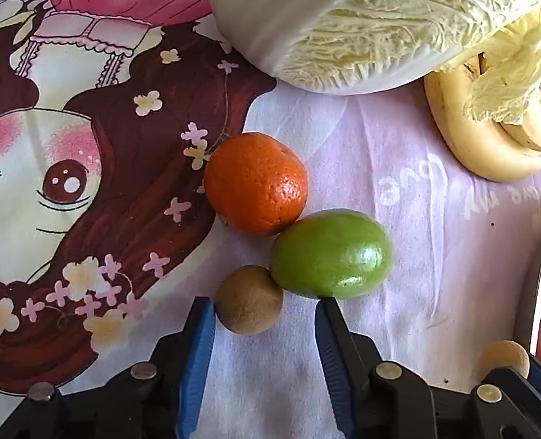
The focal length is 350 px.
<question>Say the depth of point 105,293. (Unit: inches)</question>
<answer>4.7 in</answer>
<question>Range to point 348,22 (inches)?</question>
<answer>4.0 in</answer>
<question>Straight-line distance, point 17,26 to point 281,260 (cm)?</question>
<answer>17.9 cm</answer>
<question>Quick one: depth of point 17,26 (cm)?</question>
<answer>12.1 cm</answer>
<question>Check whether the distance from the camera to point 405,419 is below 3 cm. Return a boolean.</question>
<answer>False</answer>
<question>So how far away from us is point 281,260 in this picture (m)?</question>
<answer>0.121 m</answer>
